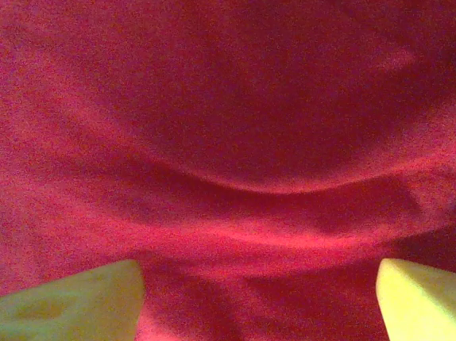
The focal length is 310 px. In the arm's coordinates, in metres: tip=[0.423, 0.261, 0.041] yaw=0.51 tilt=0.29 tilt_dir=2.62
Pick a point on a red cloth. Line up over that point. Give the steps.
Red cloth: pixel (256, 132)
Spot straight below the gripper: (267, 247)
Gap right in the picture ≈ -0.003 m
Gap up in the picture ≈ 0.041 m
Picture right, in the arm's axes = (cos(yaw), sin(yaw)) = (cos(0.51), sin(0.51)) = (0.873, 0.488)
Picture up, in the arm's axes = (-sin(yaw), cos(yaw)) = (-0.488, 0.873)
Move = gap right × picture right + gap up × picture up = -0.003 × (0.873, 0.488) + 0.041 × (-0.488, 0.873) = (-0.023, 0.034) m
New position = tip + move = (0.423, 0.261) + (-0.023, 0.034) = (0.400, 0.295) m
Length of the move = √((-0.023)² + 0.034²) = 0.041 m
Lined up to begin with (within 0.02 m)? 0.041 ≥ 0.02, so no
